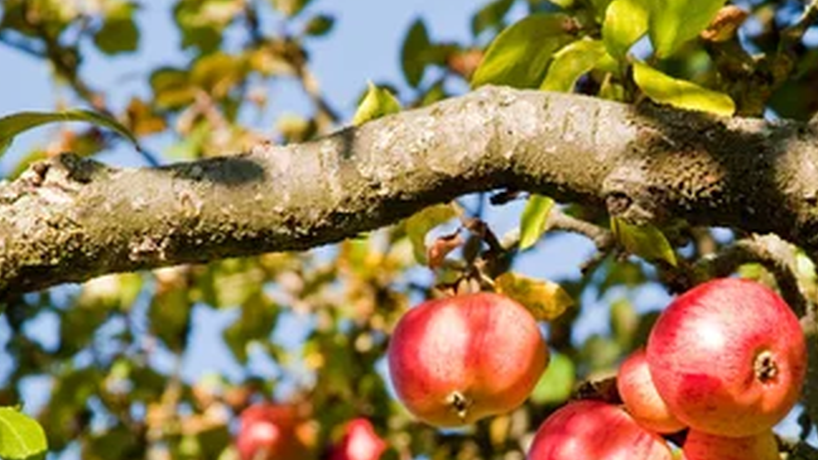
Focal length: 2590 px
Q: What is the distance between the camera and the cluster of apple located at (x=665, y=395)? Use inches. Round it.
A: 45
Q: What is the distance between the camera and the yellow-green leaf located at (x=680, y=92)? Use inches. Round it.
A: 42
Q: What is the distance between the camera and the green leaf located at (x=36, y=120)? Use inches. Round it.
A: 44
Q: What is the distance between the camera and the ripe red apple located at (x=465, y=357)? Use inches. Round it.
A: 48
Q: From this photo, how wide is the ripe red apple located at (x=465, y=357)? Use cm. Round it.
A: 8
